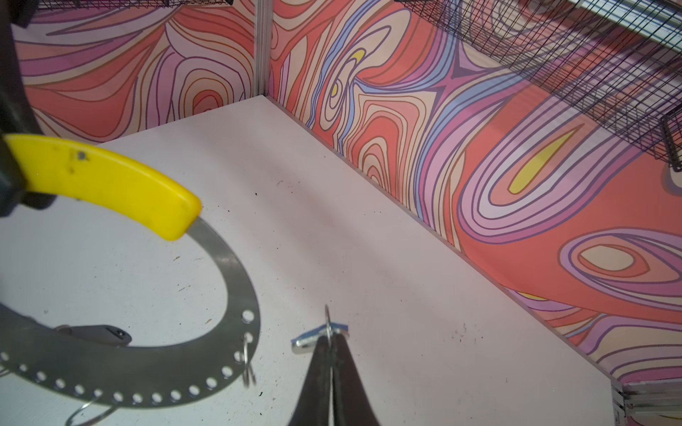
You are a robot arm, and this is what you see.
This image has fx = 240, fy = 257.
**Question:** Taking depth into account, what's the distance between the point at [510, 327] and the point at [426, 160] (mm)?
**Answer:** Around 395 mm.

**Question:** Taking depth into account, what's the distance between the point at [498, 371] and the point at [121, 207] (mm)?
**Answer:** Around 617 mm.

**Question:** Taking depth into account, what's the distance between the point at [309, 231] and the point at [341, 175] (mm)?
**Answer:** Around 205 mm.

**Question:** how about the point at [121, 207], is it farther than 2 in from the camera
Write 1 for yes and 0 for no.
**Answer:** 1

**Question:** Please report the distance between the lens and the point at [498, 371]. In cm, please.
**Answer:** It's 45.5 cm away.

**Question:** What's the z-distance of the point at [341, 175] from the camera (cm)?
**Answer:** About 66.1 cm from the camera.

